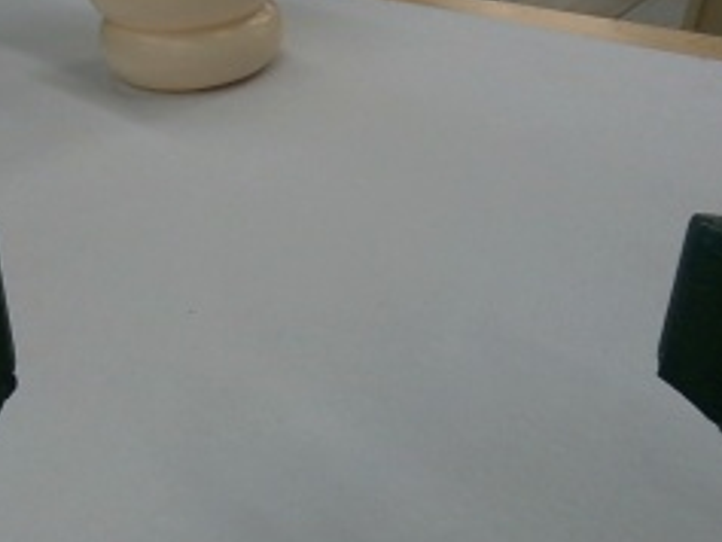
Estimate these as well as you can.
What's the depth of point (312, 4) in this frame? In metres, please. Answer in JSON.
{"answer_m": 0.463}
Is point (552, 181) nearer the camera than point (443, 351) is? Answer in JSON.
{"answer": false}
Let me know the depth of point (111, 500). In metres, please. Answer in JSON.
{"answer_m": 0.155}
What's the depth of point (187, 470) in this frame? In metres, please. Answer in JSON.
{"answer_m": 0.162}
